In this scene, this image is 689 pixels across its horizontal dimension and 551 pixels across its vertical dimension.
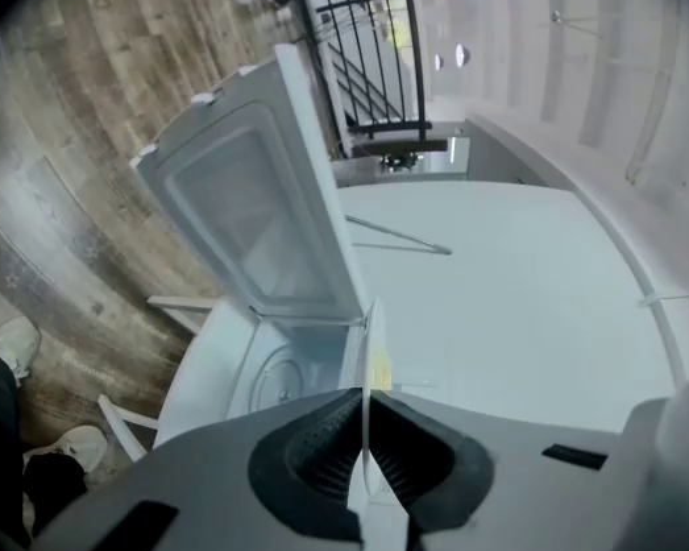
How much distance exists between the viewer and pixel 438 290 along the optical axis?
28.00 inches

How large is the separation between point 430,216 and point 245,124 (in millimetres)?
1024

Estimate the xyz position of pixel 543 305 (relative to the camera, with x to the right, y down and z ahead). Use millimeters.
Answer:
(758, 97, 546)

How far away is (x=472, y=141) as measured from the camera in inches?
120.79

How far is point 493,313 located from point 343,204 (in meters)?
1.023

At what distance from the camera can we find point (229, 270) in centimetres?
30.3

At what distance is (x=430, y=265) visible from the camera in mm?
793

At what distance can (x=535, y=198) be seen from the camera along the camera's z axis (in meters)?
0.924

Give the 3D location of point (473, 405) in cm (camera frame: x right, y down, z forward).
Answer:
(37.3, 37.6, 43.8)

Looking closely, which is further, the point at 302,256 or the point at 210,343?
the point at 210,343

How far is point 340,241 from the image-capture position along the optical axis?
8.49 inches

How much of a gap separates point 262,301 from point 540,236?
4.044ft

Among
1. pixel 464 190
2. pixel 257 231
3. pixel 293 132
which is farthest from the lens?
pixel 464 190

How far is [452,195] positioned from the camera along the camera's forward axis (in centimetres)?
107.6

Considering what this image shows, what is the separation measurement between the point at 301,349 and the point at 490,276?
29.97 inches

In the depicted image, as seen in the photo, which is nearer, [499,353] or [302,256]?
[302,256]

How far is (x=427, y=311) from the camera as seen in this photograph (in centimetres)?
66.7

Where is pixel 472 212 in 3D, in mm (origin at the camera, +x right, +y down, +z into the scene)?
(687, -356, 946)

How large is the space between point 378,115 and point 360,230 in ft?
6.380

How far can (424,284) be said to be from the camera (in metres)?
0.744

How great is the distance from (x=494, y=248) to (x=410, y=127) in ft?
6.533

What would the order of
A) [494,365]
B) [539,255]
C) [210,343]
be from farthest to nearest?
[539,255] > [494,365] > [210,343]

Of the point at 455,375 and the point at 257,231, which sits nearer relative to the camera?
the point at 257,231
